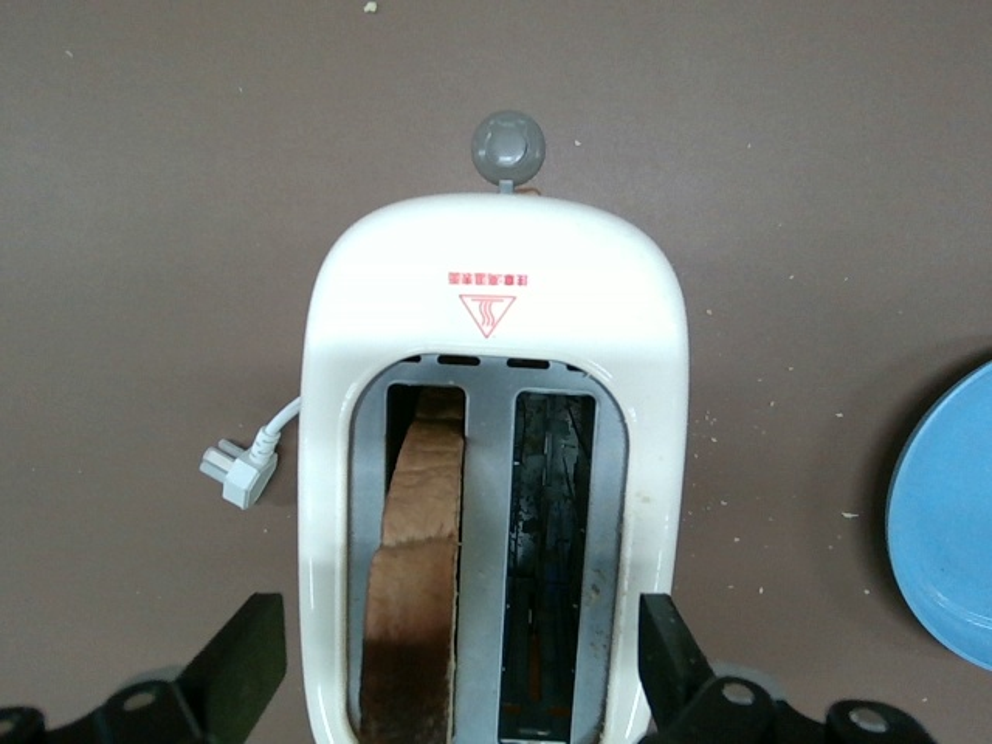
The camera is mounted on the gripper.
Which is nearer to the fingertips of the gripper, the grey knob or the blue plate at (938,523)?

the grey knob

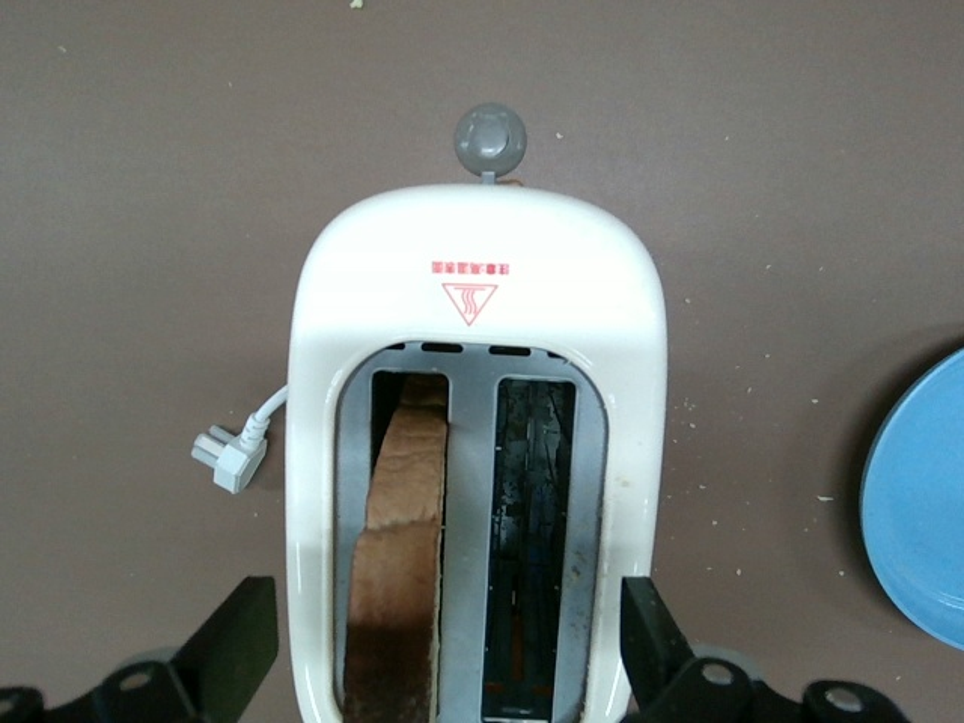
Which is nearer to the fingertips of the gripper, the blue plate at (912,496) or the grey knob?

the grey knob

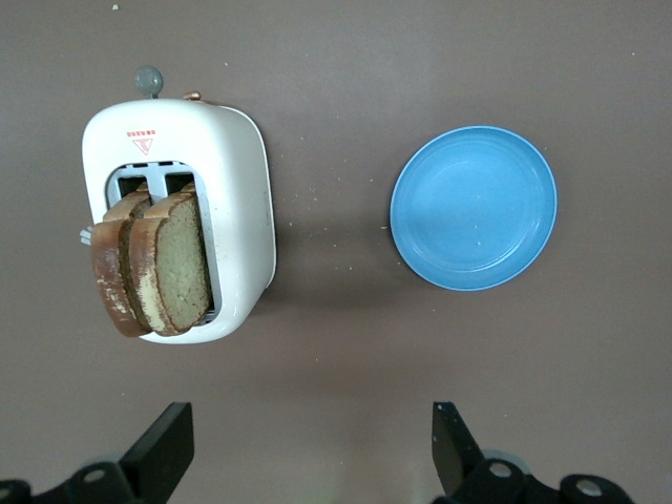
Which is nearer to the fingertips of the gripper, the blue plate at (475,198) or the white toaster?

the white toaster

